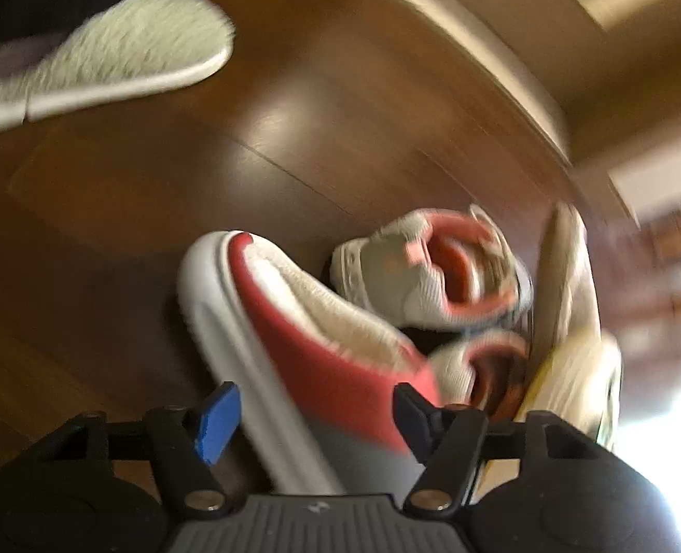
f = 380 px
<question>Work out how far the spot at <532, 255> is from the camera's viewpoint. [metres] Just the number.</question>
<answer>0.516</answer>
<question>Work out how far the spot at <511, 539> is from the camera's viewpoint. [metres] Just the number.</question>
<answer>0.045</answer>
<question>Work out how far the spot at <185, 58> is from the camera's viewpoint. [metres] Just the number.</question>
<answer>0.301</answer>
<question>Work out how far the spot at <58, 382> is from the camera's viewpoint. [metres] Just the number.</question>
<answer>0.232</answer>
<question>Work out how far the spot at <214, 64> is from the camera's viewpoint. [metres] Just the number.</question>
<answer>0.322</answer>
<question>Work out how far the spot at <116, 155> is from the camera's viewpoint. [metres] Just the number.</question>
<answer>0.279</answer>
